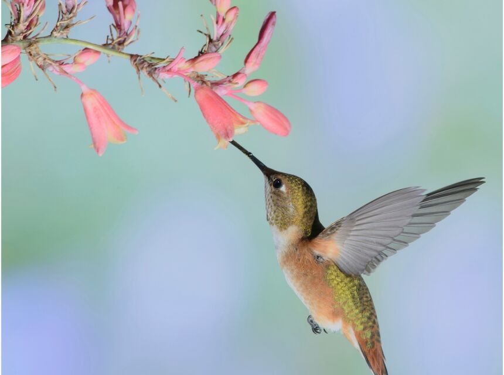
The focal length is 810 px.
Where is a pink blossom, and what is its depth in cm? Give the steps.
Pixel: (102, 120)
Edge pixels: (81, 83), (115, 143)
Size in the image = √((115 - 81)² + (143 - 83)²) = 69 px
Actual size ≈ 2.2 cm
Distance = focal length · actual size / size in the image = 810 · 2.2 / 69 = 25.8 cm
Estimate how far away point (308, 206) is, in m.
0.31
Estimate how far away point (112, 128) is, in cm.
25.8
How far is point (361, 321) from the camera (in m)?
0.33
